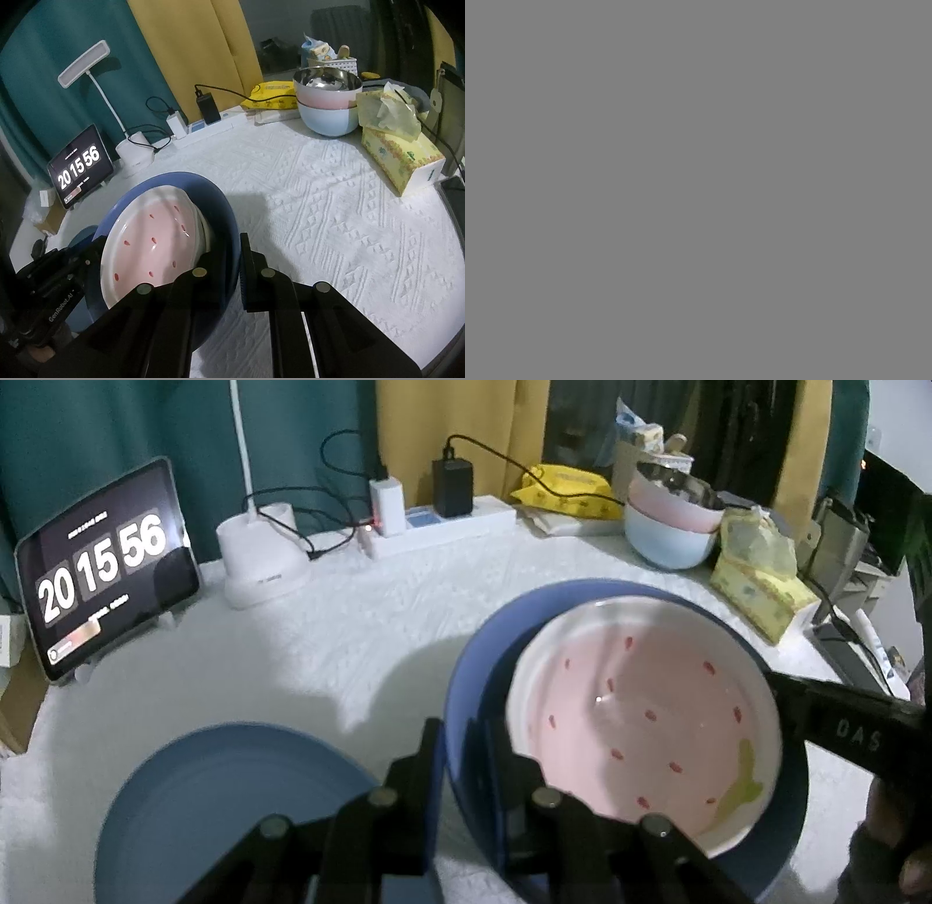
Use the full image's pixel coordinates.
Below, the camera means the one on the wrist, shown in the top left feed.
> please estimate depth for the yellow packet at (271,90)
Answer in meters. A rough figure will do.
0.34 meters
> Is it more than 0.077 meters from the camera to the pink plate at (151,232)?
yes
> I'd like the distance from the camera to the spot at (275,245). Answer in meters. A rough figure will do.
0.18 meters
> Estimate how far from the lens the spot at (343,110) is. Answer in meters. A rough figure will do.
0.20 meters
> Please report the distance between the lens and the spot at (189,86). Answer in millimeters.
370 millimeters
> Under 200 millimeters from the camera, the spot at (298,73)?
no
